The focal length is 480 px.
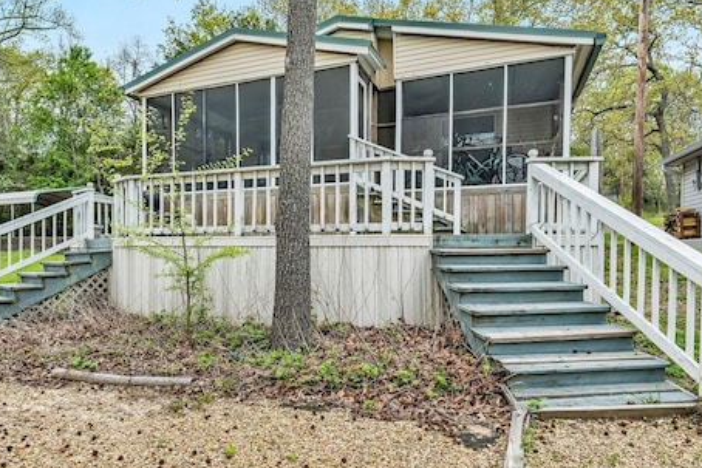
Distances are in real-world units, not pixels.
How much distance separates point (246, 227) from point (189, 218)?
2.40 feet

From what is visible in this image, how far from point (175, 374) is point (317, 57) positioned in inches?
240

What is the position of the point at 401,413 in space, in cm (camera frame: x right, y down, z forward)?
(36, 133, 356)

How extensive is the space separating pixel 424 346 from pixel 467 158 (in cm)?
495

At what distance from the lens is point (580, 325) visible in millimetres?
4535

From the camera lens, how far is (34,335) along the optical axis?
209 inches

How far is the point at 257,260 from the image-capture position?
19.0 ft

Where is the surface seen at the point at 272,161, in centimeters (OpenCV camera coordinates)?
(-145, -131, 882)

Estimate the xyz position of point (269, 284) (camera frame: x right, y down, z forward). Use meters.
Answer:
(-1.00, 0.62, 5.75)

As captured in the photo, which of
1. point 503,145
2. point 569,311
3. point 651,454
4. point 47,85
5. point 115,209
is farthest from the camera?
point 47,85

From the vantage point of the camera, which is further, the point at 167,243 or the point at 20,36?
the point at 20,36

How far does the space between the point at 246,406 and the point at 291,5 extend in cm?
373

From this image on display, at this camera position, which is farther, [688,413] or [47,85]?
[47,85]

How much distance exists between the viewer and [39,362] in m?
4.53

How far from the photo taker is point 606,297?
450cm

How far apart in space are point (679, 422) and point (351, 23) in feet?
27.9

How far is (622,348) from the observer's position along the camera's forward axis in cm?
430

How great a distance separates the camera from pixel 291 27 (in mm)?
4691

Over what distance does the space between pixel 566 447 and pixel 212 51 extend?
28.5 feet

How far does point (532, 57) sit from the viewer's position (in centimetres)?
857

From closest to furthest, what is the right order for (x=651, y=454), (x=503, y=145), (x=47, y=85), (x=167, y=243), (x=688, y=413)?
(x=651, y=454) < (x=688, y=413) < (x=167, y=243) < (x=503, y=145) < (x=47, y=85)

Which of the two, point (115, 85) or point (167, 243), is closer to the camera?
point (167, 243)

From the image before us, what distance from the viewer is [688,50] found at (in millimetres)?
20959
